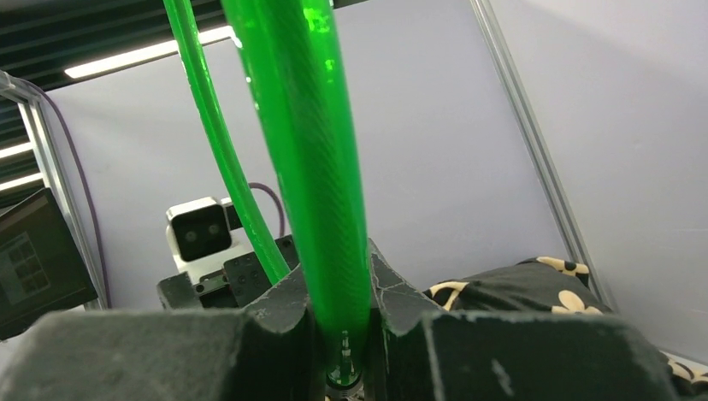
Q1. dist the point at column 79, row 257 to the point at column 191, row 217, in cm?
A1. 47.9cm

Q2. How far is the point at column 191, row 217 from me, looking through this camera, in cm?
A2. 28.5cm

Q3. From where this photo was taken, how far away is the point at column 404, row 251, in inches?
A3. 33.1in

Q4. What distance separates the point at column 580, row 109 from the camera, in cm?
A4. 74.6cm

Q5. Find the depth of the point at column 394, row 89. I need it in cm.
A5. 86.9cm

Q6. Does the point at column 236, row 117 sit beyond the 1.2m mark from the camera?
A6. no

